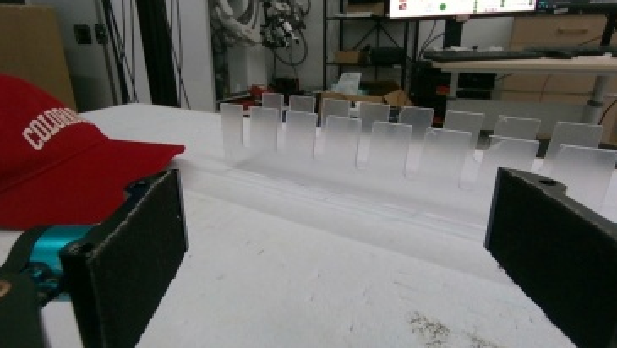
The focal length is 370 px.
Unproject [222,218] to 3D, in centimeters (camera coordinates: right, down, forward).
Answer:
(-6.4, 3.3, 27.2)

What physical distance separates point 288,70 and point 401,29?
124.4 centimetres

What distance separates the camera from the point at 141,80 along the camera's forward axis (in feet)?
4.992

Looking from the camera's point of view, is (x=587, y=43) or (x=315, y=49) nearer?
(x=587, y=43)

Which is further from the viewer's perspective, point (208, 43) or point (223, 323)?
point (208, 43)

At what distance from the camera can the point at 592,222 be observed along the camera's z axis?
0.070 metres

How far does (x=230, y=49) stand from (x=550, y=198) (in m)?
3.591

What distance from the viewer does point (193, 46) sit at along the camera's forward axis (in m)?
2.340

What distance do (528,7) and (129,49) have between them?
5.224 feet

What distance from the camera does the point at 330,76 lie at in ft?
12.121

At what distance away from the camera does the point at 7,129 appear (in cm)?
30.8

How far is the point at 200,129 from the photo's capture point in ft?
1.674

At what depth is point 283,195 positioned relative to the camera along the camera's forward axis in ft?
1.019

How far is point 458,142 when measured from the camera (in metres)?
0.243

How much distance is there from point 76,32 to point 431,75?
2.379m

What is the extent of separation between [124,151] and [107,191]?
8.9cm

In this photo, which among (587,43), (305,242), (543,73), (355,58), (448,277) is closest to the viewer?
(448,277)

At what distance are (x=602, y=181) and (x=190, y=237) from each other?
0.252 metres

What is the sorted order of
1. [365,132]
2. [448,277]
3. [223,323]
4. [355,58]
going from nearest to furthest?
[223,323]
[448,277]
[365,132]
[355,58]

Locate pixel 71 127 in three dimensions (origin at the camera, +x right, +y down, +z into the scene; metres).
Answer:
(-0.240, -0.047, 0.363)

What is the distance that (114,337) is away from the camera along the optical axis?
6.4 cm

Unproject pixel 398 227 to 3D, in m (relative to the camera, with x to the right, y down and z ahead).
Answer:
(0.063, 0.038, 0.261)
